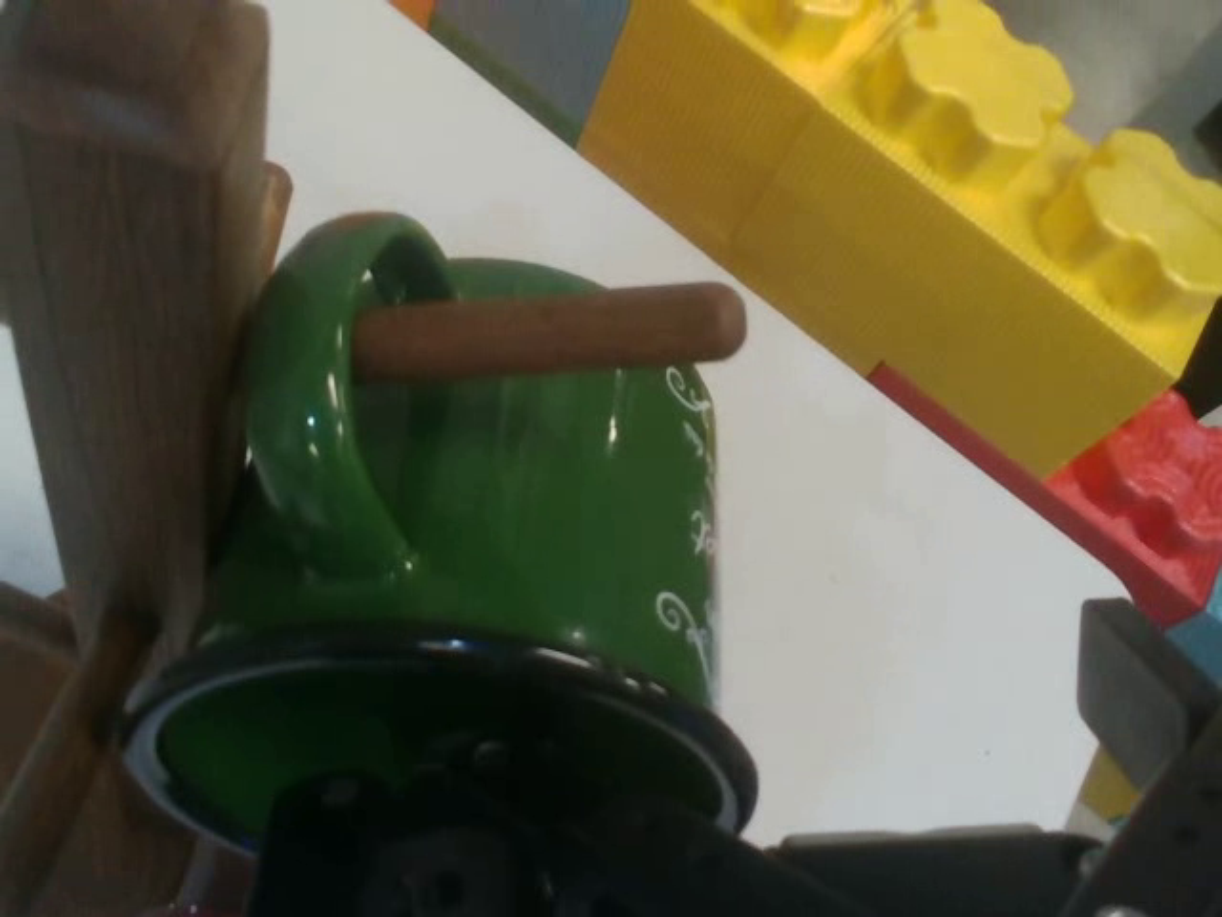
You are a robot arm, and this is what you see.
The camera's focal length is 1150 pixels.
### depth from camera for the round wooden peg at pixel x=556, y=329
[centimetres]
13.4 cm

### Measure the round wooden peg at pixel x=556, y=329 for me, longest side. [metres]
0.048 m

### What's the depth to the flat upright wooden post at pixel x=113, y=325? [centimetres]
12.7 cm

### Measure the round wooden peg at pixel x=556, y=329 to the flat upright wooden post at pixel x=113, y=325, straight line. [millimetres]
48 mm

